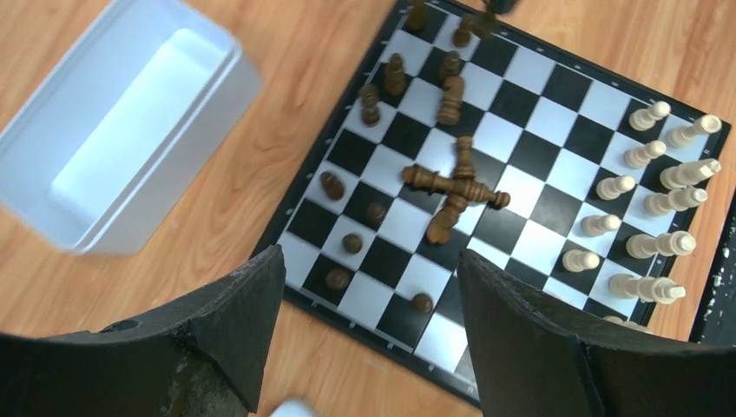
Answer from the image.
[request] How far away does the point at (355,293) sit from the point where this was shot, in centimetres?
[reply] 28 centimetres.
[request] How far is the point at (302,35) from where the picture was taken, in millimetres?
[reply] 330 millimetres.
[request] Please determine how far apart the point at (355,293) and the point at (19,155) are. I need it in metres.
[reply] 0.27 metres.
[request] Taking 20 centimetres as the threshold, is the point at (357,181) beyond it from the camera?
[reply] Yep.
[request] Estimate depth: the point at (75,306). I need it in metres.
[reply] 0.30 metres.
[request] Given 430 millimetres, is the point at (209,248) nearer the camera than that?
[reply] Yep.
